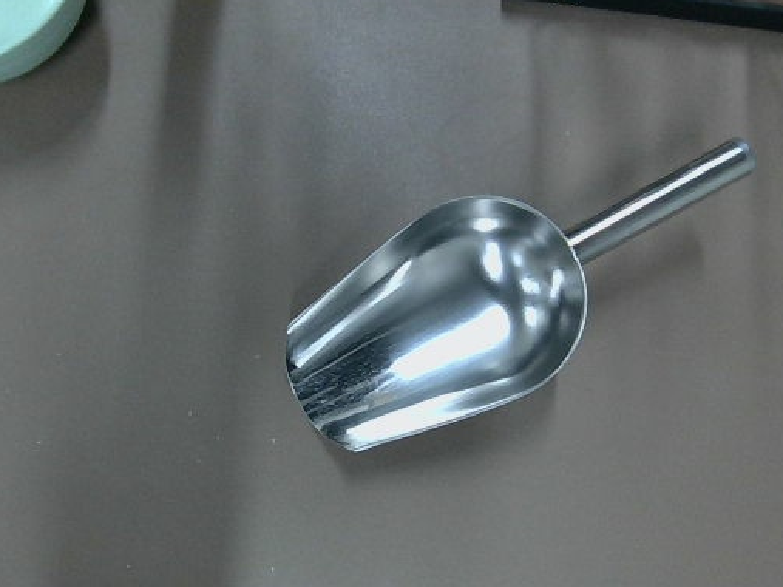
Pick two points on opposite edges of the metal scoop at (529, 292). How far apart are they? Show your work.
True span ≈ 8.6 cm
Edge pixels: (496, 197), (558, 371)
Span in the image = √((558 - 496)² + (371 - 197)²) = 185 px
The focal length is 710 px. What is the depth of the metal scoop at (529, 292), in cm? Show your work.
Distance = focal length × true span / span in the image = 710 × 8.6 / 185 = 33.0 cm
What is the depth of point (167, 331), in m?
0.36
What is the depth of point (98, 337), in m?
0.36
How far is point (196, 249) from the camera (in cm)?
36.5
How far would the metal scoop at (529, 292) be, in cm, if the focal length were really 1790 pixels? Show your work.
Distance = focal length × true span / span in the image = 1790 × 8.6 / 185 = 83.2 cm
